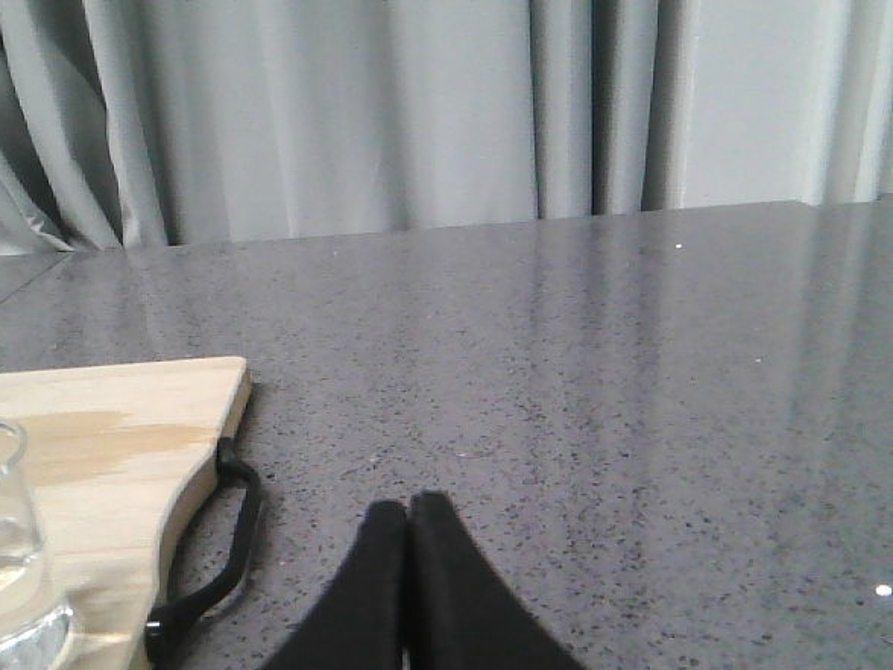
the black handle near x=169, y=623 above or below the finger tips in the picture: below
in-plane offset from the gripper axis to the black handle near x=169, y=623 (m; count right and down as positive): -0.070, 0.081
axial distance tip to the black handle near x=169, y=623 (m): 0.079
